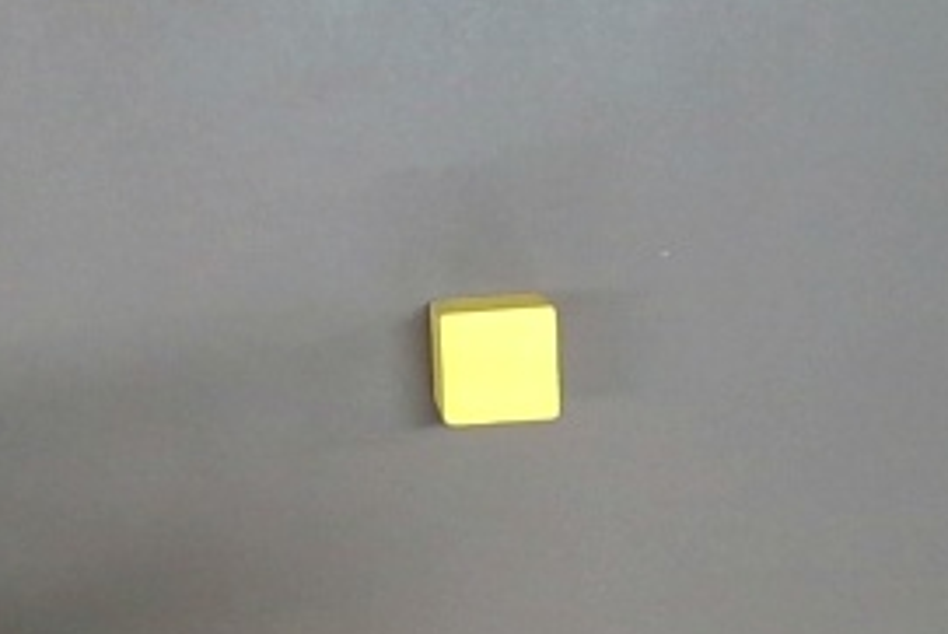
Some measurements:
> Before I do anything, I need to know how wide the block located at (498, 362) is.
57 millimetres
